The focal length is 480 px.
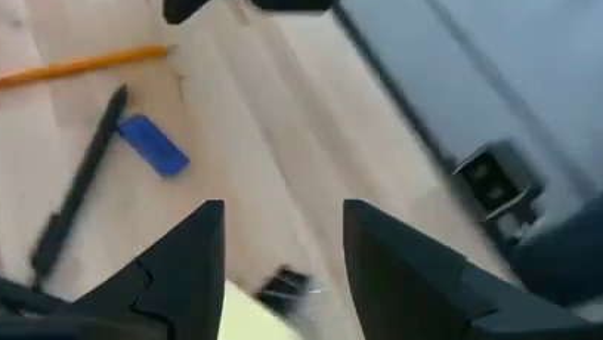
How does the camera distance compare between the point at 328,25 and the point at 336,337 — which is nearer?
the point at 336,337

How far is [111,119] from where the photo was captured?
29.5cm

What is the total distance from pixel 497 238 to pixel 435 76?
198.7cm

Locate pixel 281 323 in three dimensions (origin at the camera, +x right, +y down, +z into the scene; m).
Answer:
(-0.012, 0.082, 0.265)

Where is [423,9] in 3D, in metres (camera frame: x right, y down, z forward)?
(0.643, -0.857, 2.594)

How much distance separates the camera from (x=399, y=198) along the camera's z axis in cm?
37.0

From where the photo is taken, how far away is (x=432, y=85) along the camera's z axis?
87.15 inches

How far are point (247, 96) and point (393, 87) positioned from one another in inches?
5.87

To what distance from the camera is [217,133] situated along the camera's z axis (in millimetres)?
332

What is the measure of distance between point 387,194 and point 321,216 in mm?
64

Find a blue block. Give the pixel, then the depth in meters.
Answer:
(152, 145), 0.300 meters

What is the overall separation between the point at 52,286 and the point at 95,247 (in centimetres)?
2.9

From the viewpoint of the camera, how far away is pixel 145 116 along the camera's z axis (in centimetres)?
31.4

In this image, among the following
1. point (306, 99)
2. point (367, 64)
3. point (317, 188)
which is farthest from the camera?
point (367, 64)

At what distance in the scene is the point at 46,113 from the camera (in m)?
0.284

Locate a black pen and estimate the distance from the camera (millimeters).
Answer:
(80,187), 264 millimeters

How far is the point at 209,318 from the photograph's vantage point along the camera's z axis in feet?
0.271

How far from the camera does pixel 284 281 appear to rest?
0.936 ft

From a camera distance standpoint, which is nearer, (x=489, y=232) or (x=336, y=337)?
(x=336, y=337)
